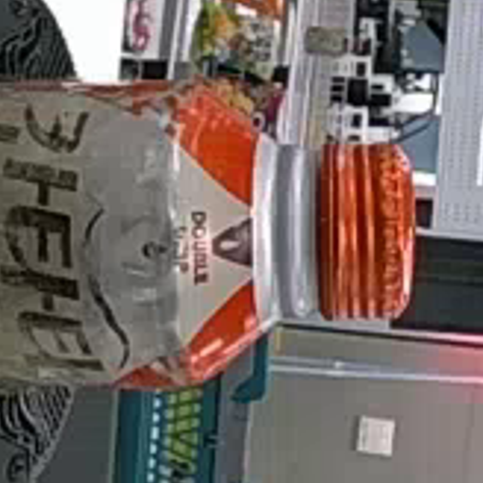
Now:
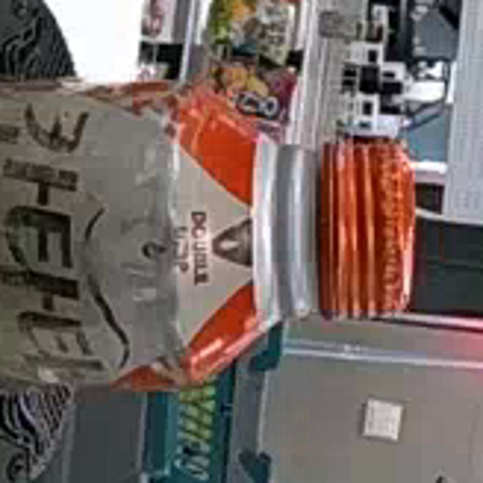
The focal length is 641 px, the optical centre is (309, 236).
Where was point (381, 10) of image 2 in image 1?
[368, 23]
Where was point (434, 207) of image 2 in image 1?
[423, 222]
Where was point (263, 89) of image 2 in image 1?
[249, 105]
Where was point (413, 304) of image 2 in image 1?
[404, 320]
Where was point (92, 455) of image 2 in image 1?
out of view
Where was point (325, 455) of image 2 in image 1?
[318, 473]
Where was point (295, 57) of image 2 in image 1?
[281, 73]
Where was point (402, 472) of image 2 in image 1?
out of view
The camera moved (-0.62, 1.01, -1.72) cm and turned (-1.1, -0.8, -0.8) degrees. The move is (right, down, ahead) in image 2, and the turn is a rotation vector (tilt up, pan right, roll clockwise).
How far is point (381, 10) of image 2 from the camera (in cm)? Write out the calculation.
Match in image 1: (368, 23)
Lens distortion: small
With the camera's turn undone = (368, 23) rotated by (1.1, 0.8, 0.8) degrees = (381, 10)
Shift in x = 381 - 381 = 0 px, too small to triangulate
Depth ~ 848.7 cm
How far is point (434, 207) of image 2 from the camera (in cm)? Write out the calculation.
Match in image 1: (423, 222)
Lens distortion: small
With the camera's turn undone = (423, 222) rotated by (1.1, 0.8, 0.8) degrees = (433, 211)
Shift in y = 211 - 207 = 4 px, too small to triangulate
Depth ~ 168.4 cm
